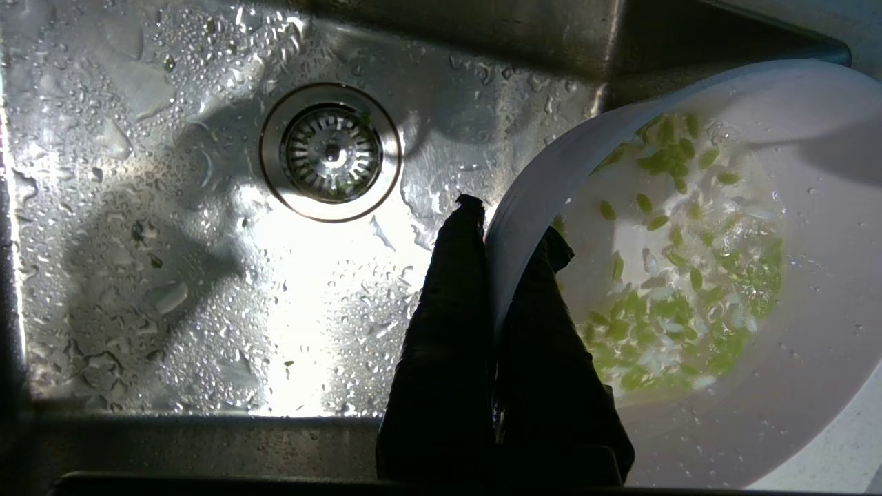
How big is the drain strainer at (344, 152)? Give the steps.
Actual size: about 11.5 cm
Edges: (260, 152), (399, 152)
Size in pixels = 399 - 260 = 139 px
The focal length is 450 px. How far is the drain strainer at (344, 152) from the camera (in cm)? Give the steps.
Distance from the camera = focal length * actual size / size in pixels = 450 * 11.5 / 139 = 37.2 cm
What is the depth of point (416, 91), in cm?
37.7
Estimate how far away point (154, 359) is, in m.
0.41
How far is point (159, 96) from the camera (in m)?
0.34
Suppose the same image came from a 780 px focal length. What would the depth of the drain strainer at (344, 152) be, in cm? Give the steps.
Distance from the camera = focal length * actual size / size in pixels = 780 * 11.5 / 139 = 64.5 cm
